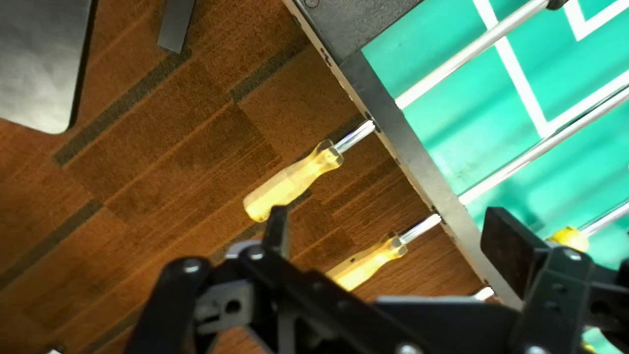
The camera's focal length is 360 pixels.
Does the camera see the spot at pixel [177, 326] from a shorter distance than the spot at pixel [87, 54]? (yes/no)
yes
Does the camera see the spot at pixel [410, 162] from a shorter distance than the spot at pixel [334, 211]? (yes/no)
yes
Does the camera see the spot at pixel [240, 120] from a shorter distance than the spot at pixel [334, 38]? (yes/no)
no
For the log: distance between the spot at pixel [87, 54] and the spot at pixel [334, 211]? [centimeters] A rough figure will do.
Just about 111 centimetres.
How far is the spot at pixel [410, 162] located from the spot at pixel [289, 44]? [centimeters] A rough figure will do.
They're about 87 centimetres apart.
What's the camera depth reading for the spot at pixel [289, 44]? [centimeters] A rough figure will do.
It's 116 centimetres away.
